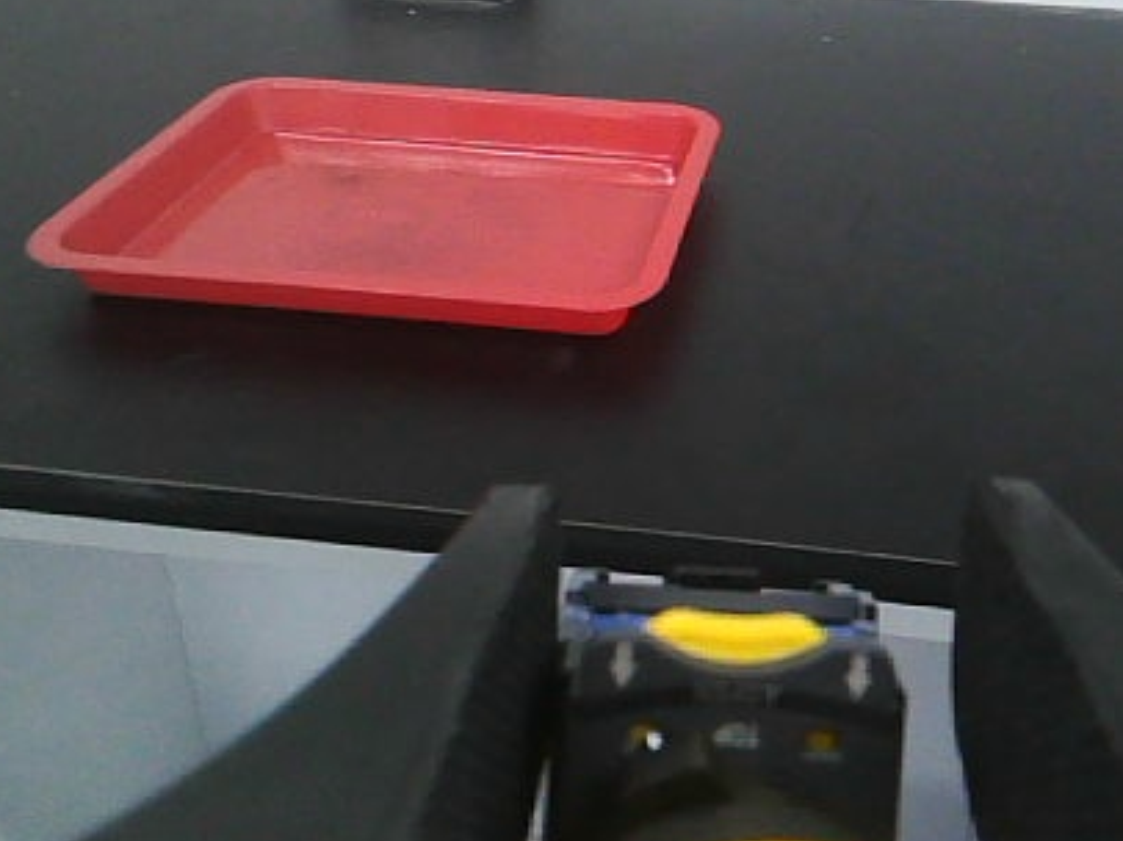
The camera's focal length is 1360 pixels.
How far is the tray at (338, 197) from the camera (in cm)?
77.0
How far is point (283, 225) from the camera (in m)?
0.80
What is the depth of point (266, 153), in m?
0.89
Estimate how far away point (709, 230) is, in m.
0.81
